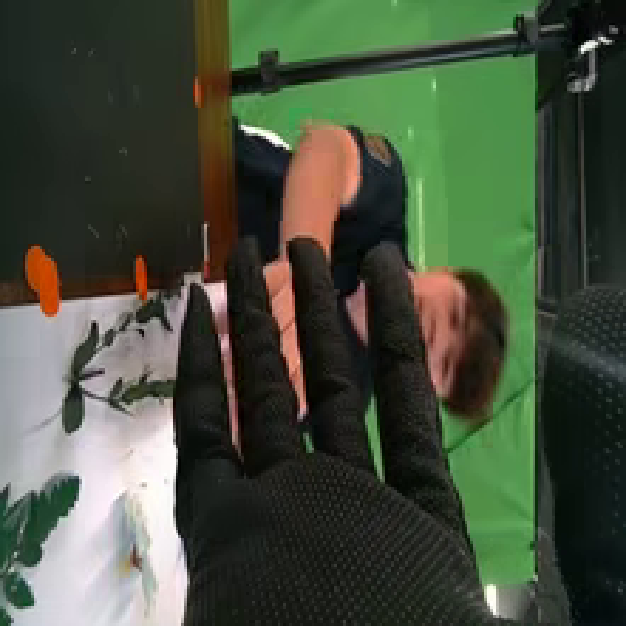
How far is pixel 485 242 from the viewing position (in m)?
1.336

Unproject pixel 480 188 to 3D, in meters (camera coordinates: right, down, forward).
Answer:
(0.703, -0.295, 1.333)

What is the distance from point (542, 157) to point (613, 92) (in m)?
0.461

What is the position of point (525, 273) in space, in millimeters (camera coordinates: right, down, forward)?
(891, -94, 1327)

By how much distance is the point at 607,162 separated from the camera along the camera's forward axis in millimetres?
2168

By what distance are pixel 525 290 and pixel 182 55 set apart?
4.706 ft

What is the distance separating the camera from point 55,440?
169 mm

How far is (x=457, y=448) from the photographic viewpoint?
4.601ft

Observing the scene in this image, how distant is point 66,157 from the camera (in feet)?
0.597

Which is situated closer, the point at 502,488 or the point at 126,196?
the point at 126,196

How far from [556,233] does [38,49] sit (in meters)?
3.058

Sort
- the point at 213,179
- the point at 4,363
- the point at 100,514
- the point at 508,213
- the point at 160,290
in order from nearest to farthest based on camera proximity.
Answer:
the point at 4,363 < the point at 100,514 < the point at 160,290 < the point at 213,179 < the point at 508,213

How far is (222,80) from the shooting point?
0.461 m

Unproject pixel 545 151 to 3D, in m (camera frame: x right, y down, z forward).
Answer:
(1.841, -0.720, 2.499)

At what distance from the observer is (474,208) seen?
133.6cm

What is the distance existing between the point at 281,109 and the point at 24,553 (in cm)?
131.0

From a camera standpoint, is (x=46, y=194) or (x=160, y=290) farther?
(x=160, y=290)

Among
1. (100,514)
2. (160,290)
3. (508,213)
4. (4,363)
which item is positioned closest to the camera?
(4,363)

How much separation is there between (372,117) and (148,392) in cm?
125.1

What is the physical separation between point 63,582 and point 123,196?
141mm

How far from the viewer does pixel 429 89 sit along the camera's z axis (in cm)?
133.6

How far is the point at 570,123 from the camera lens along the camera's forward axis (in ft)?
7.735

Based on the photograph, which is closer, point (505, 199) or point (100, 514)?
point (100, 514)
